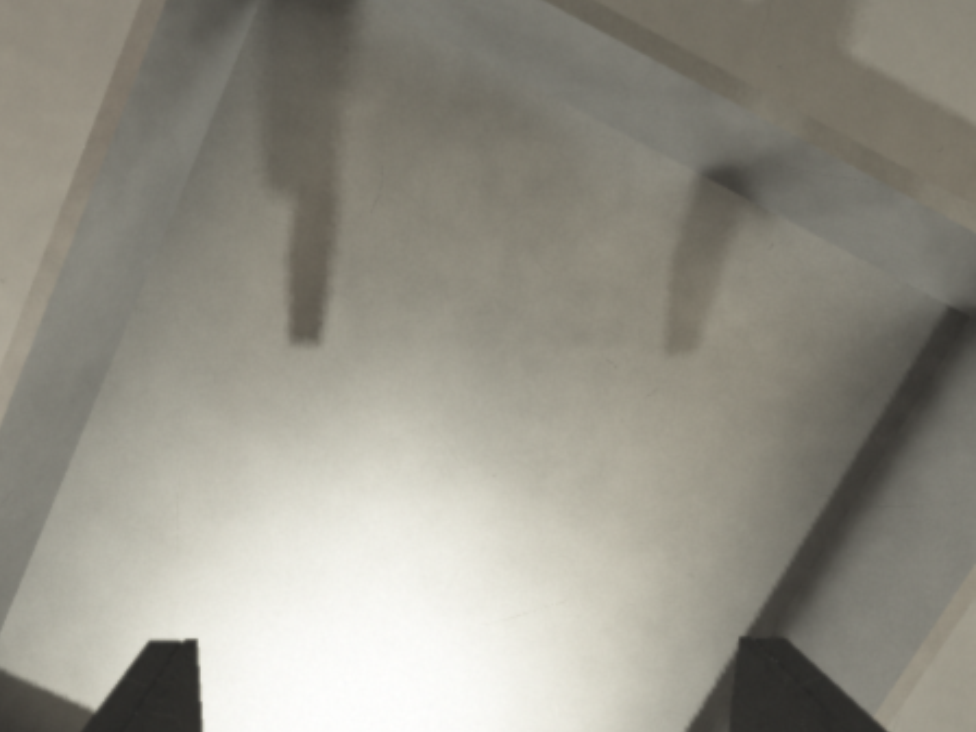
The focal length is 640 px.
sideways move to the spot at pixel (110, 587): 9.4 cm to the left
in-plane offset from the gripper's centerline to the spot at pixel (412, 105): 0.8 cm to the left / 11.1 cm up
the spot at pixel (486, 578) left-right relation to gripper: Right
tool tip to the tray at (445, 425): 8.1 cm
